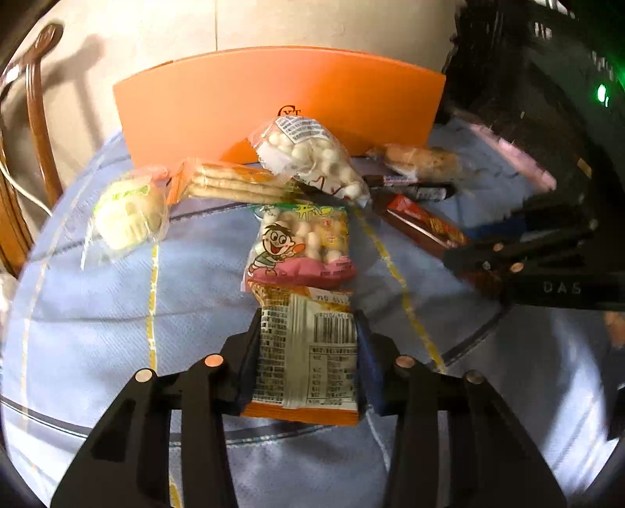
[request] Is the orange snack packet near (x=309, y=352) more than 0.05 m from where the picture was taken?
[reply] Yes
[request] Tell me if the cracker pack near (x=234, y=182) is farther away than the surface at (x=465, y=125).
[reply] No
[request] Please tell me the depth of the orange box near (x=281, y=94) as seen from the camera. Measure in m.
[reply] That's 0.160 m.
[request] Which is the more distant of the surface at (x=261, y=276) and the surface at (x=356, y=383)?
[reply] Farther: the surface at (x=261, y=276)
